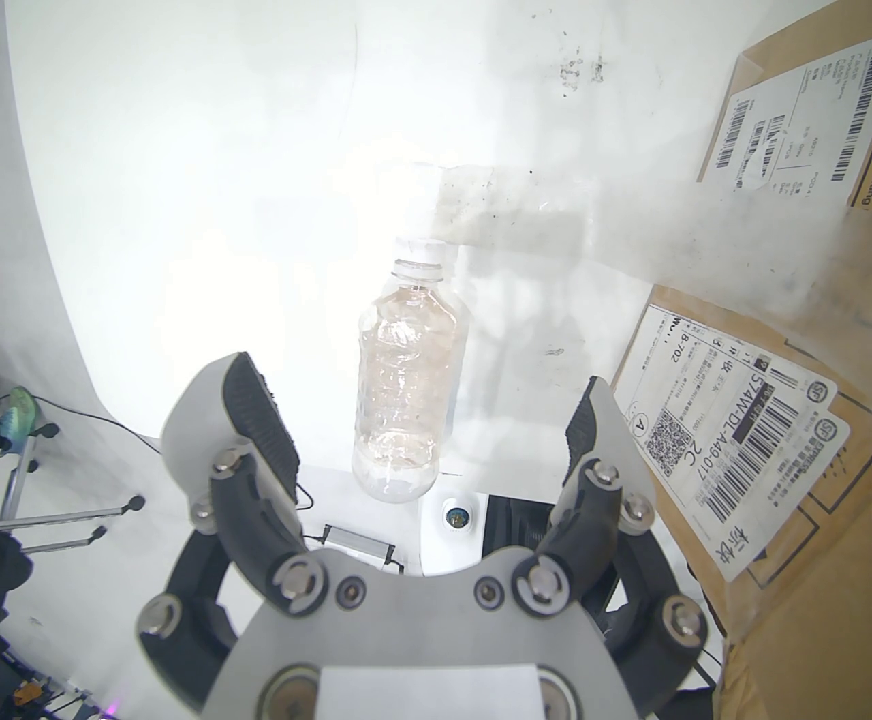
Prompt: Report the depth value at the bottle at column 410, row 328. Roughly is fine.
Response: 7 inches

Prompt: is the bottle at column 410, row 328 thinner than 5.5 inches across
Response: yep

